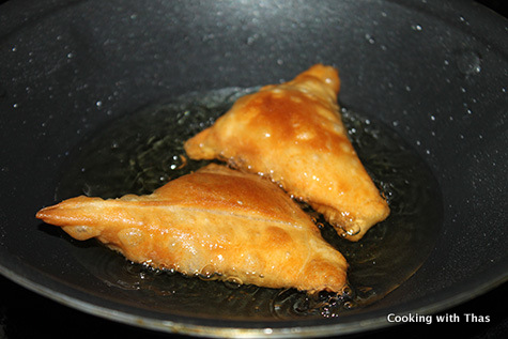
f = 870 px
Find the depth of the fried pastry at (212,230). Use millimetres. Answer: It's about 317 mm away.
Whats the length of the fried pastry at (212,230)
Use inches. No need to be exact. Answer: Best guess, 4 in.
